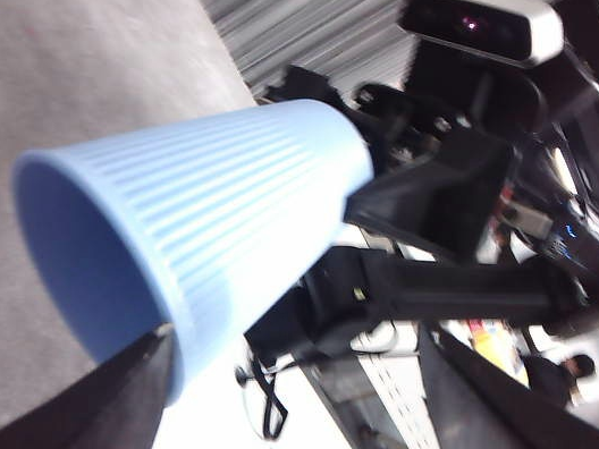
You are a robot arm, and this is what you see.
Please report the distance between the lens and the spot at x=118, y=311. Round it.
Its depth is about 18 centimetres.
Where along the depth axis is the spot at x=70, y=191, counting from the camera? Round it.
Roughly 16 centimetres.
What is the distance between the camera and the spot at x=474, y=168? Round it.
It's 21 centimetres away.
